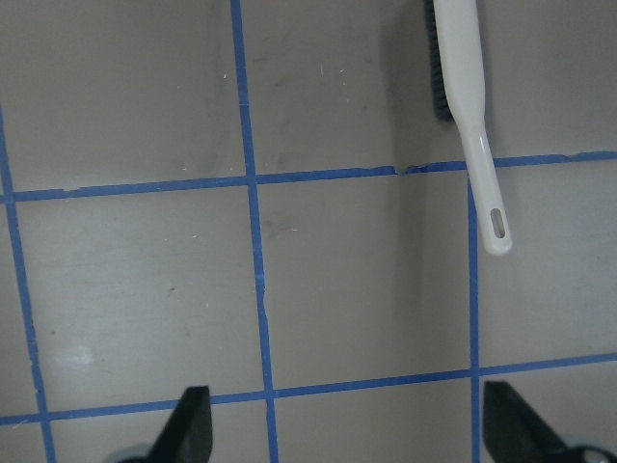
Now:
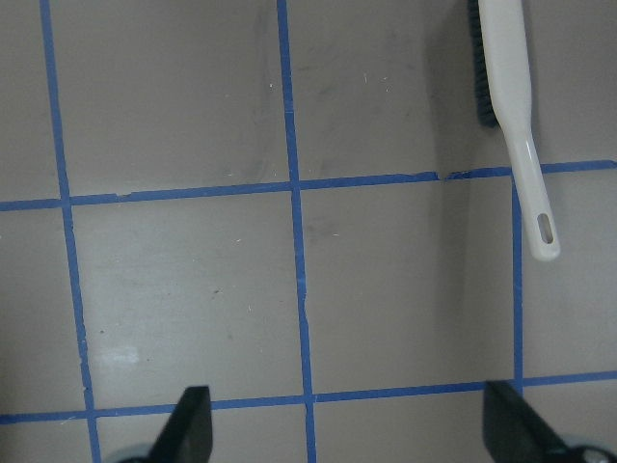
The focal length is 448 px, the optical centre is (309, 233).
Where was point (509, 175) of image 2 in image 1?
[464, 169]
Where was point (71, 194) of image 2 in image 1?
[15, 189]
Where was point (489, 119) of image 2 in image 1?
[444, 113]
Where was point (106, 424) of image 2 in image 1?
[61, 427]
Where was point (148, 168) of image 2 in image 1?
[98, 162]
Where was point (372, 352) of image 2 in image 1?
[332, 346]
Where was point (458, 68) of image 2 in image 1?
[414, 61]
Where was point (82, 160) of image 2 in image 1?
[26, 154]
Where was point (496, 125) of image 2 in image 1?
[451, 120]
